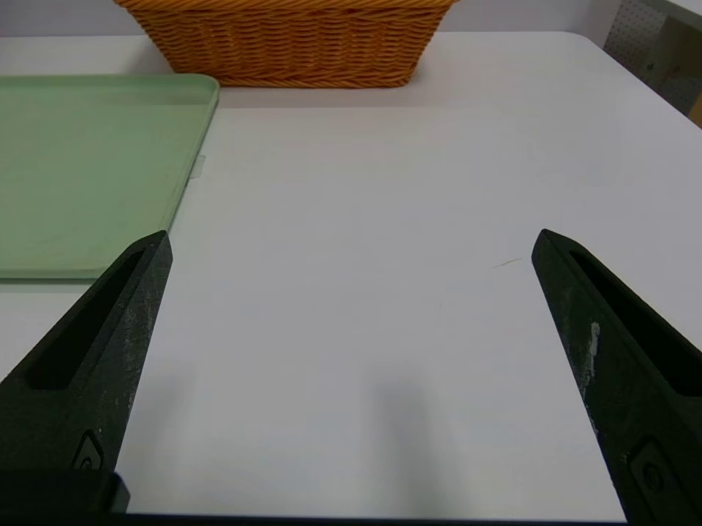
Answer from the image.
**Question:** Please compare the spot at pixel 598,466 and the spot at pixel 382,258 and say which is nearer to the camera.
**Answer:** spot at pixel 598,466

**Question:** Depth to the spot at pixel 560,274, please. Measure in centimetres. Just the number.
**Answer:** 11.0

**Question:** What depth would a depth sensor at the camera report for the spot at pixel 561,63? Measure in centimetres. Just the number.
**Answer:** 49.9

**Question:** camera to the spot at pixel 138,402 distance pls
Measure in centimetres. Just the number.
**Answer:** 19.9

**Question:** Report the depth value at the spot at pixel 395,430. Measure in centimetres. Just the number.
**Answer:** 19.6

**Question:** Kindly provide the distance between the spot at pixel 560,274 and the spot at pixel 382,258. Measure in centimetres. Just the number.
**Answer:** 16.6

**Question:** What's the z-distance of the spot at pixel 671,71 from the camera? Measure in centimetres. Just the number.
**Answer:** 59.0

